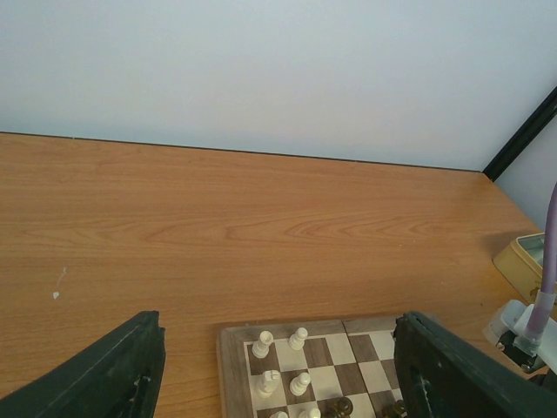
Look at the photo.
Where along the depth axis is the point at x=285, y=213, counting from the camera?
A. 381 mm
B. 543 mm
B. 543 mm
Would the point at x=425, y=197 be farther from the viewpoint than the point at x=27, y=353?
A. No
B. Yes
B. Yes
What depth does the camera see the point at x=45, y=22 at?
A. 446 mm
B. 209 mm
A. 446 mm
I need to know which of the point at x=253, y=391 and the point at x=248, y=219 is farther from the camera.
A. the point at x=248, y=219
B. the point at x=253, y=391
A. the point at x=248, y=219
